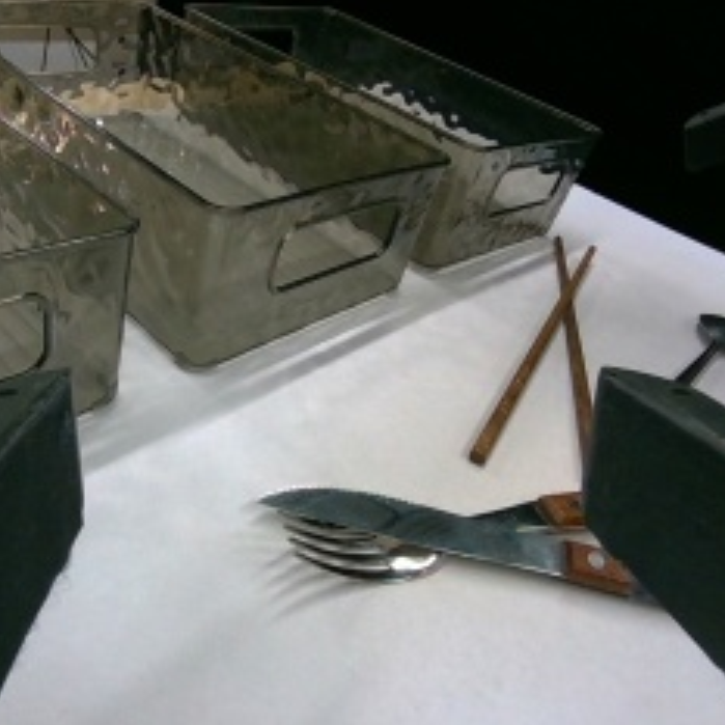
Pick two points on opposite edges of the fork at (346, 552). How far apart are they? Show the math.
Actual size ≈ 4.8 cm
Edge pixels: (291, 539), (431, 572)
Size in the image = √((431 − 291)² + (572 − 539)²) = 144 px
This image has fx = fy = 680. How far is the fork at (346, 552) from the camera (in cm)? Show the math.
Distance = focal length × actual size / size in the image = 680 × 4.8 / 144 = 22.7 cm
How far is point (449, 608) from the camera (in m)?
0.22
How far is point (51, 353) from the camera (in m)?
0.22
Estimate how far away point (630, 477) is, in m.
0.09
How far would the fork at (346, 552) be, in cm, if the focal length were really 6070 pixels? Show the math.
Distance = focal length × actual size / size in the image = 6070 × 4.8 / 144 = 202.3 cm
